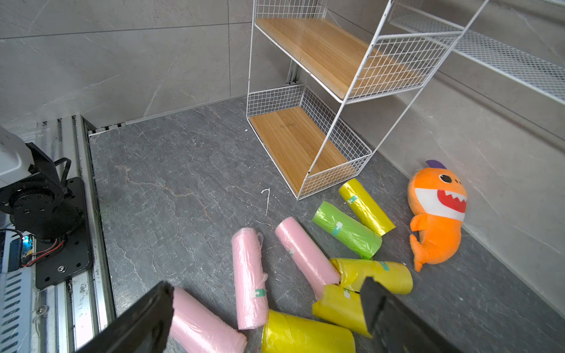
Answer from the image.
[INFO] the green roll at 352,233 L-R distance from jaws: 156 millimeters to the right
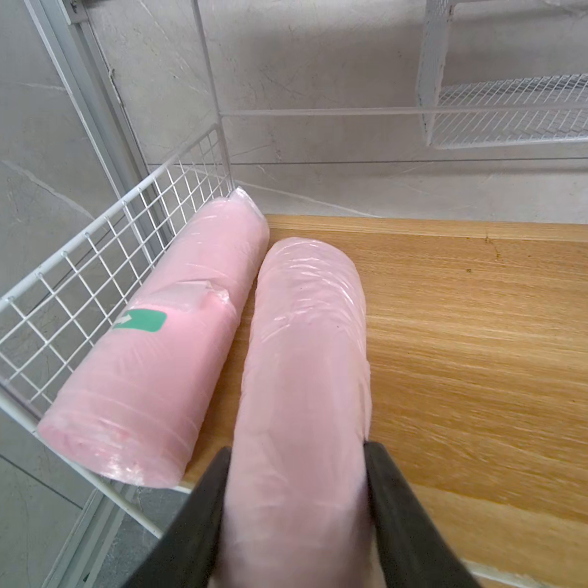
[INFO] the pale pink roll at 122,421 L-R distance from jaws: 59 millimeters to the left
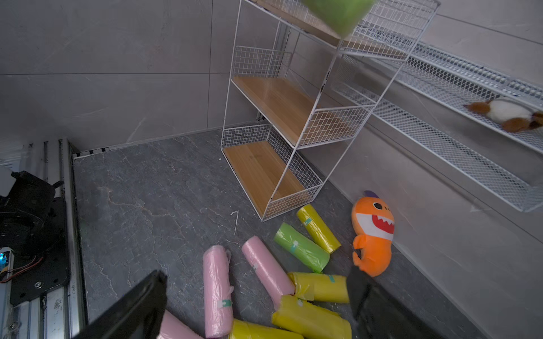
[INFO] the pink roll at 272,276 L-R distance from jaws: 20 millimeters to the right
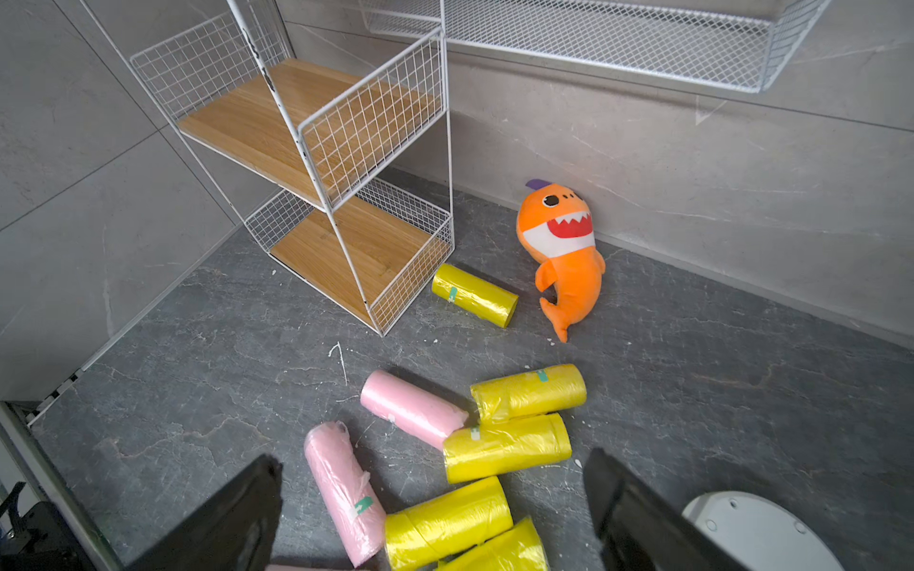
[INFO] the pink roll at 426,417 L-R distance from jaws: 19 millimeters to the left
